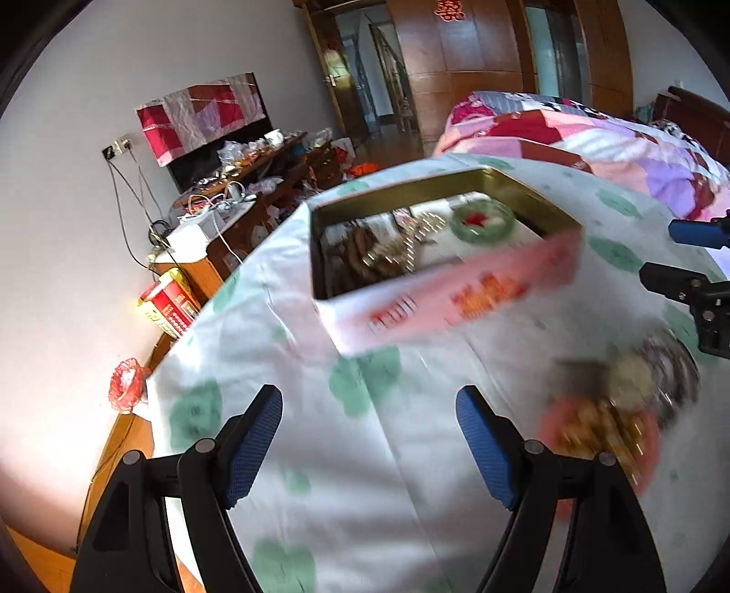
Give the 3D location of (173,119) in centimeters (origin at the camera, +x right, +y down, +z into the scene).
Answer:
(-91.8, -91.8, 83.6)

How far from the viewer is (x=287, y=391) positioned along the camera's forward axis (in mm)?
167

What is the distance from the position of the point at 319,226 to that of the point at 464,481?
24.7 cm

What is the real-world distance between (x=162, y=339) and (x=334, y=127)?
267.0cm

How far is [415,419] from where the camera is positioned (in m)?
0.14

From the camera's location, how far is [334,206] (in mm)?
260

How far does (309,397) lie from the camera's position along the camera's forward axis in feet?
0.54

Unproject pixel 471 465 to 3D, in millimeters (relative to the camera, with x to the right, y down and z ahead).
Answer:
(51, 75, 117)

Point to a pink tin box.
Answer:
[456, 297]

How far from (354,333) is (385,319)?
20 mm

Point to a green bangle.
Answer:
[484,221]

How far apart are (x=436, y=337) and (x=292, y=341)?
101 mm

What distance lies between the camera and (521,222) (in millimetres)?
235

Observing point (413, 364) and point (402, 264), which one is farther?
point (402, 264)

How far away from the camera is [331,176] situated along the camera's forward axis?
6.056ft

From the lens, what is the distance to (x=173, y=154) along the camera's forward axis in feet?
2.97

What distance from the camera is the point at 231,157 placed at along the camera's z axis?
3.718ft

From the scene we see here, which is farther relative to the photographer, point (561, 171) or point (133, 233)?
point (133, 233)

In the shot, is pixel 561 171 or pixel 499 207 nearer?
pixel 499 207
